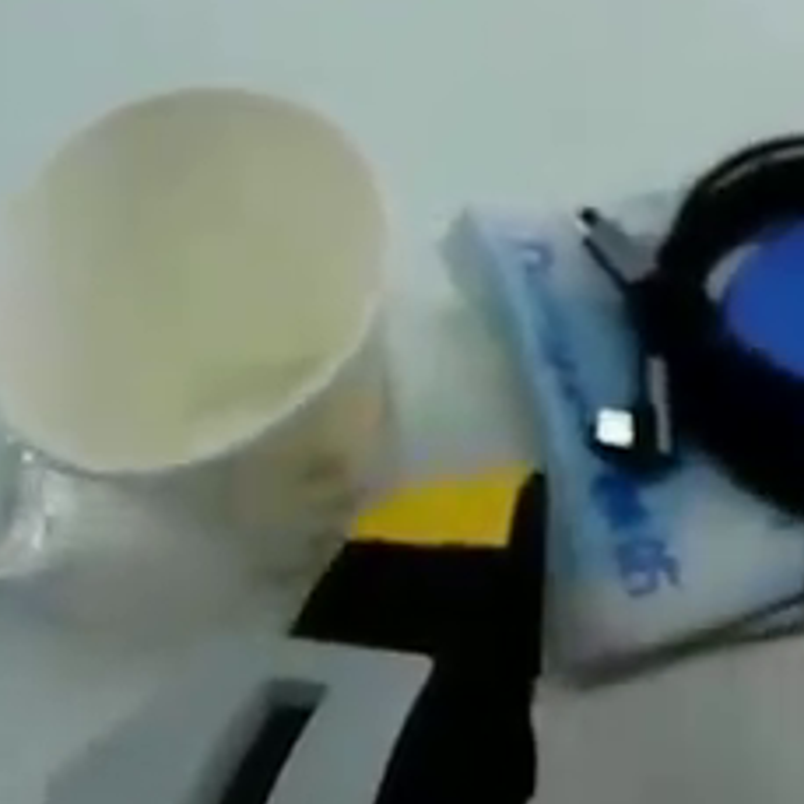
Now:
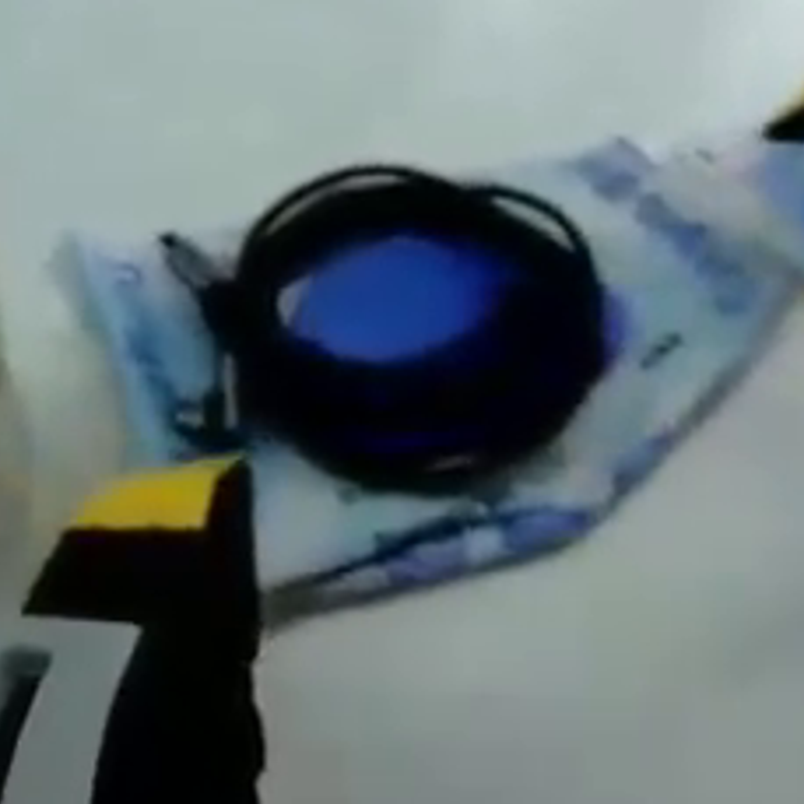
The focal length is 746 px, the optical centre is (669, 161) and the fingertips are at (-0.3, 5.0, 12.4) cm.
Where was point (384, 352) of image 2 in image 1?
out of view
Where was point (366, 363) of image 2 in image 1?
out of view
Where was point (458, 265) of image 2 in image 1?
out of view
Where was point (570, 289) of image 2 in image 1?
out of view
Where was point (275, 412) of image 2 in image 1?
[702, 427]
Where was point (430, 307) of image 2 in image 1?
out of view
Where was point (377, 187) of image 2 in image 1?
out of view
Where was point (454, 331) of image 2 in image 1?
out of view
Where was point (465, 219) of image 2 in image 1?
out of view
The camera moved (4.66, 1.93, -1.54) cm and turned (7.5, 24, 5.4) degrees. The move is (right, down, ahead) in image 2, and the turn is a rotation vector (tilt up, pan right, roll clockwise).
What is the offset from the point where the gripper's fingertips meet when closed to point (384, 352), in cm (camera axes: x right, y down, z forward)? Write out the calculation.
Match in image 1: out of view, so can't triangulate
Depth ≈ 18.2 cm
Right of the camera ≈ -7.5 cm
Down from the camera ≈ 5.1 cm
From the fingertips = (right, down, depth) - fingertips = (-7.5, 5.1, 18.2) - (-0.3, 5.0, 12.4) = (-7.2, 0.1, 5.8) cm
Between the fingers? no
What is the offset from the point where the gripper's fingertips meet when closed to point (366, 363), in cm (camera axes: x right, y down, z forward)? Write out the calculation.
Match in image 1: out of view, so can't triangulate
Depth ≈ 16.8 cm
Right of the camera ≈ -7.5 cm
Down from the camera ≈ 5.0 cm
From the fingertips = (right, down, depth) - fingertips = (-7.5, 5.0, 16.8) - (-0.3, 5.0, 12.4) = (-7.2, 0.0, 4.4) cm
Between the fingers? no
